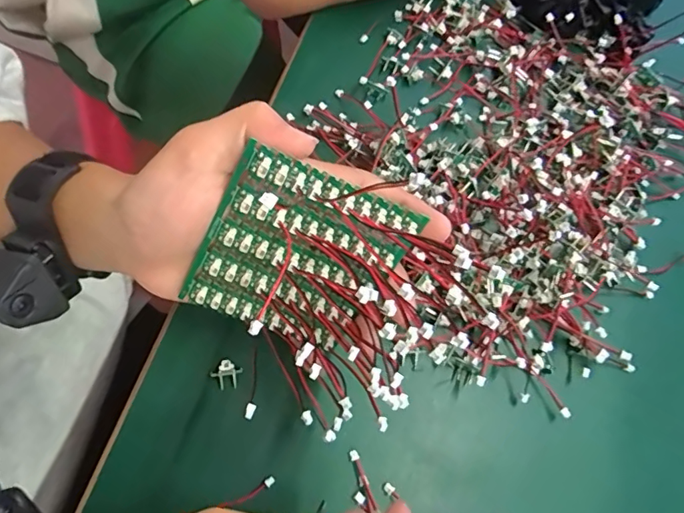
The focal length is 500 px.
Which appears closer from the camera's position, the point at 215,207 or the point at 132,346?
the point at 215,207

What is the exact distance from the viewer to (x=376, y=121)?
333 millimetres

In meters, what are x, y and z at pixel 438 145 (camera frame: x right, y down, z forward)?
(0.059, -0.070, 0.327)

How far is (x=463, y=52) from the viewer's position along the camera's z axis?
374mm

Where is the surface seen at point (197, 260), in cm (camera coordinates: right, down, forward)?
(-6.6, 0.2, 22.3)

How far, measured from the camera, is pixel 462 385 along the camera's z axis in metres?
0.283

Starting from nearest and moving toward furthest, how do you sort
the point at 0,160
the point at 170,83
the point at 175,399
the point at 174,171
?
the point at 174,171, the point at 175,399, the point at 0,160, the point at 170,83

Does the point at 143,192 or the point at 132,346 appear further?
the point at 132,346

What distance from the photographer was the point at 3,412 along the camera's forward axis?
0.328 m

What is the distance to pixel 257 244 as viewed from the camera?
21.8 centimetres

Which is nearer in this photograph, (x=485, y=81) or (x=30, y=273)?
(x=30, y=273)

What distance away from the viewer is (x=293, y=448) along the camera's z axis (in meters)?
0.257

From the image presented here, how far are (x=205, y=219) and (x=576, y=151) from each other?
253mm

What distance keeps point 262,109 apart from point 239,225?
0.049 meters

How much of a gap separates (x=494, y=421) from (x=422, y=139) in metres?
0.173

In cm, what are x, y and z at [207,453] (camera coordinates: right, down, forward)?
(-7.0, 10.1, 25.2)

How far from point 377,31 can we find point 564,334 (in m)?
0.244

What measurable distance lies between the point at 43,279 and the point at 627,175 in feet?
1.150

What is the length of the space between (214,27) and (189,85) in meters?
0.068

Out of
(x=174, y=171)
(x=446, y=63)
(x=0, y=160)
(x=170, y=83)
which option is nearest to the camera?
(x=174, y=171)

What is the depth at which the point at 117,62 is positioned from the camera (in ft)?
1.744

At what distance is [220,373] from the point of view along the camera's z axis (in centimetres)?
25.4

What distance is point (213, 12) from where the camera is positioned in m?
0.540
